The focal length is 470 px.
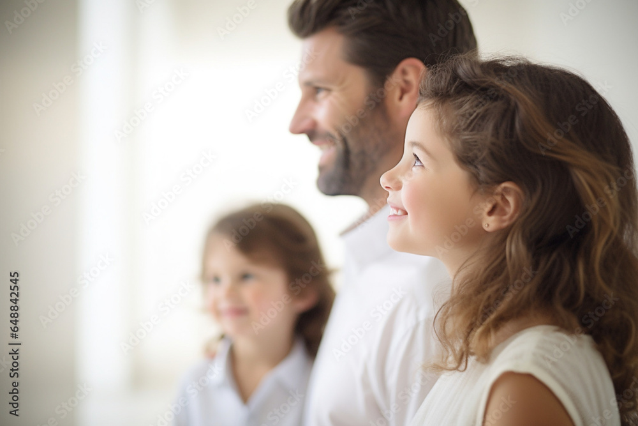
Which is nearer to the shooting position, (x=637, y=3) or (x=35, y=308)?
(x=637, y=3)

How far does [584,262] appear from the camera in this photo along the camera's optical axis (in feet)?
1.72

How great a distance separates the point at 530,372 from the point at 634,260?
0.23 meters

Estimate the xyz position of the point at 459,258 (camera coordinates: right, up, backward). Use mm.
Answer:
(166, -53, -552)

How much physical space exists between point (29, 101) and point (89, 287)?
1.52ft

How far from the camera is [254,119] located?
1.21m

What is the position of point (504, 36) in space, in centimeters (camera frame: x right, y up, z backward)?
(37, 35, -94)

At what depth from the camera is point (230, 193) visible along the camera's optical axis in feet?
4.01

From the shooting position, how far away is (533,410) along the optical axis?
0.42 metres

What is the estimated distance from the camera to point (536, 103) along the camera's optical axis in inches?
20.0

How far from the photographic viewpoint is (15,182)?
1075 millimetres

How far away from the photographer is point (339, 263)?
1.17 metres

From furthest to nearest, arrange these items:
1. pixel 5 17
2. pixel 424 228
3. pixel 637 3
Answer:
pixel 5 17 > pixel 637 3 > pixel 424 228

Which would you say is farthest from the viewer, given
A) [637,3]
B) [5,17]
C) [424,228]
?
[5,17]

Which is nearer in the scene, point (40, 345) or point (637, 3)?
point (637, 3)

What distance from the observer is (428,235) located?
1.79 feet

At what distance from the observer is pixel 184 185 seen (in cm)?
124

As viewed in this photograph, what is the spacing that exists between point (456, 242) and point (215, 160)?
0.84 m

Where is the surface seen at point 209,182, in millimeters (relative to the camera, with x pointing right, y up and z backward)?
(-291, 80, -1246)

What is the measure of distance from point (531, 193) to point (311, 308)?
0.66 meters

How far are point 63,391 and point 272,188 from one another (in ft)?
2.33

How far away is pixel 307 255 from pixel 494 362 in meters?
0.62
